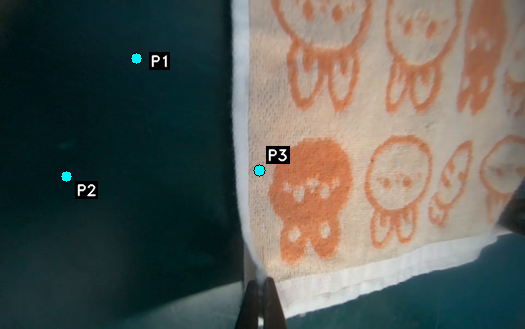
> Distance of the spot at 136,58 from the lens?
0.070 meters.
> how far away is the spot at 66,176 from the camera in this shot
0.071 meters.
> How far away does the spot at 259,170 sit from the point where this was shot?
0.092 meters.
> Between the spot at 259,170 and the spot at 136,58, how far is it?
0.066 meters.
